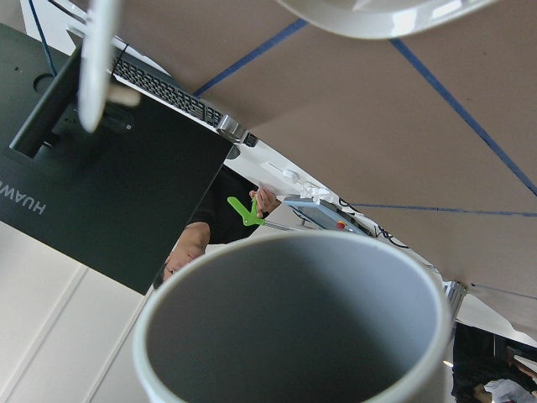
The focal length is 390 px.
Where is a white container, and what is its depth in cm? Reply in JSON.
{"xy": [331, 316], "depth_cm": 13.9}
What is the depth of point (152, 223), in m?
0.680
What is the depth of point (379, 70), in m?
0.402
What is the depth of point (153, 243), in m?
0.674
